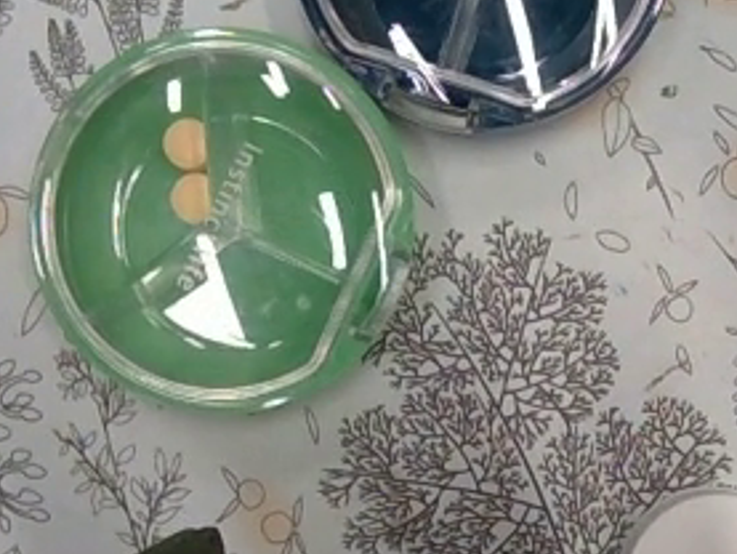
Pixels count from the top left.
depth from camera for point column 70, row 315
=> Approx. 21.4 cm.
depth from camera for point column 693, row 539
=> Approx. 20.1 cm.
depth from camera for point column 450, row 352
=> Approx. 22.1 cm.
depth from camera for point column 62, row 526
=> Approx. 22.9 cm.
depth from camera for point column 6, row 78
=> Approx. 24.0 cm.
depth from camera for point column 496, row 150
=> Approx. 22.4 cm.
